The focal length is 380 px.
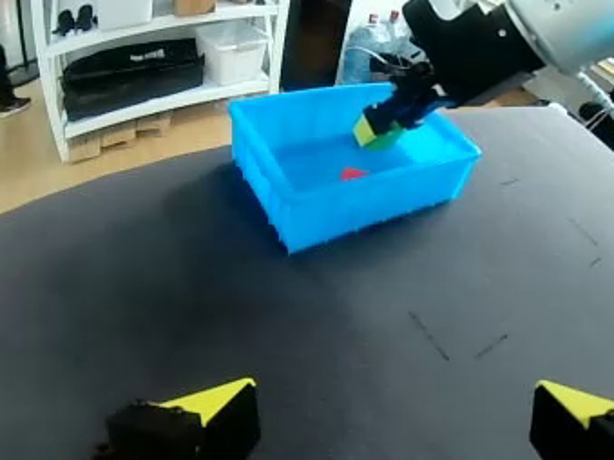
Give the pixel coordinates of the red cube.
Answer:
(350,172)

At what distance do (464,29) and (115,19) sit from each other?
1.506m

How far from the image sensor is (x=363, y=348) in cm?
28.6

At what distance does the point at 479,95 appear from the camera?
0.258 meters

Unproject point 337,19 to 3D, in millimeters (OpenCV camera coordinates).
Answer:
(112, -1147, 1853)

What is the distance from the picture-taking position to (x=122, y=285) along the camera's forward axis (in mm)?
309

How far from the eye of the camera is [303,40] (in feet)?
6.168

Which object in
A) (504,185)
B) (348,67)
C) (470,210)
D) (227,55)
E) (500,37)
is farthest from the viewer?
(348,67)

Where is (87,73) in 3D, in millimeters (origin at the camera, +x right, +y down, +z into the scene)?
(-1038, -699, 1429)

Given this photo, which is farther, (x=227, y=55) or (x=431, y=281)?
(x=227, y=55)

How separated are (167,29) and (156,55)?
0.209m

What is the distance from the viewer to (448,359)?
10.99 inches

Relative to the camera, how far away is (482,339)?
0.293 metres

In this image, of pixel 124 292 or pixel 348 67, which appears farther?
pixel 348 67

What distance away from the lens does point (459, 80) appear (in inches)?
10.16

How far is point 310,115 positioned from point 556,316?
0.352 m

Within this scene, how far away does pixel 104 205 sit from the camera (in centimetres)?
37.4

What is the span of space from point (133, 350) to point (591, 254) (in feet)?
1.678
